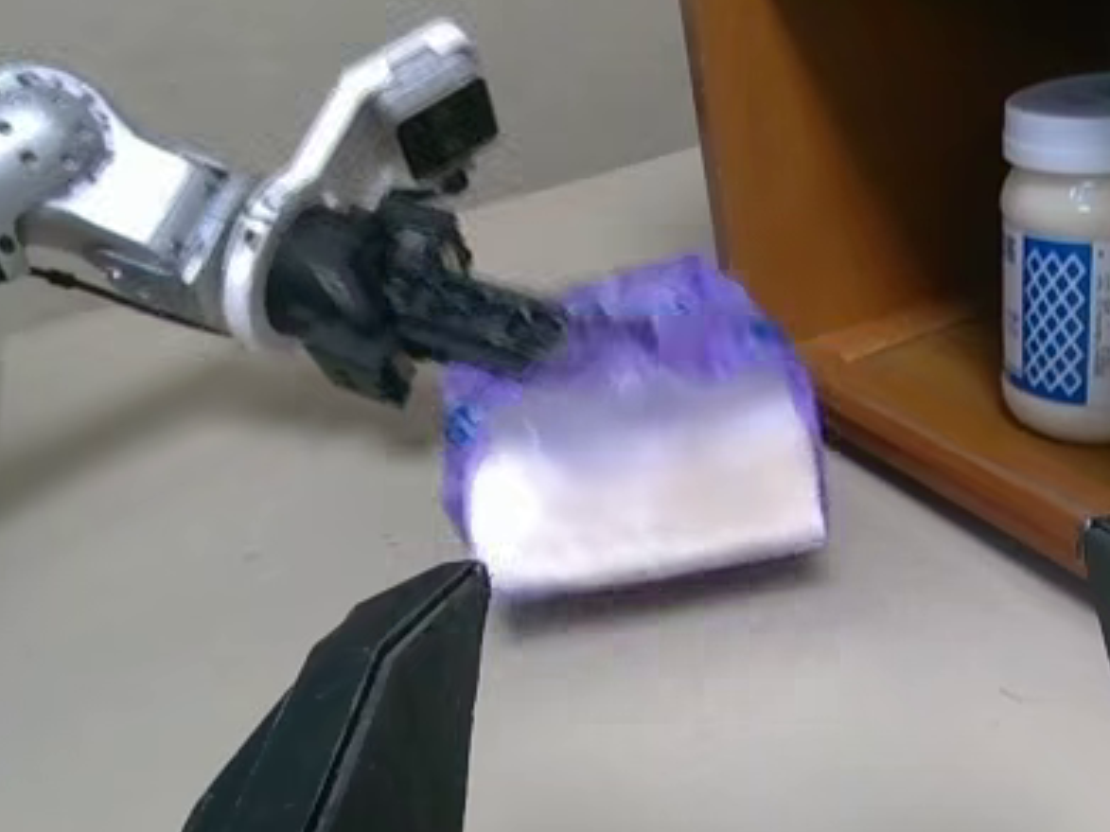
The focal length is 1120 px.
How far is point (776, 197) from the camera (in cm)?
34.9
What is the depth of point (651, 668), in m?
0.258
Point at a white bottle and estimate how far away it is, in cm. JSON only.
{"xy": [1108, 185], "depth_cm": 25.6}
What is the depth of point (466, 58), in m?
0.382
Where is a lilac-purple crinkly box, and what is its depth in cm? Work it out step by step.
Position in the image: (654, 452)
Opposite edges: (445, 460), (814, 391)
Size in the image = √((814 - 445)² + (460 - 391)²) = 375 px
Physical size ≈ 9.1 cm
Depth = focal length × physical size / size in the image = 1120 × 9.1 / 375 = 27.2 cm
